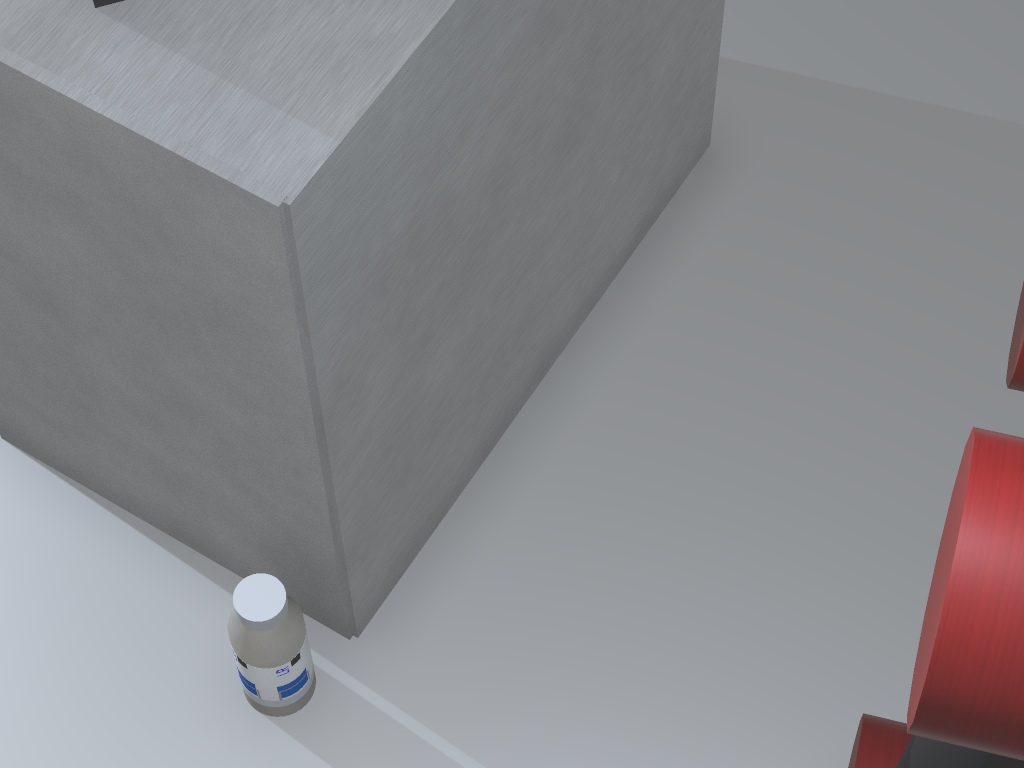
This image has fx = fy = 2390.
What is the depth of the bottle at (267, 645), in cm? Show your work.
Real size ≈ 4.3 cm
Endpoints: (233, 653), (307, 636)
Apparent size = sqrt((307 - 233)^2 + (653 - 636)^2) = 76 px
Distance from the camera = focal length * real size / apparent size = 2390 * 4.3 / 76 = 135.2 cm
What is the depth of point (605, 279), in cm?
157.0
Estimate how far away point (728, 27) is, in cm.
169.6
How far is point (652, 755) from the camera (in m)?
1.42
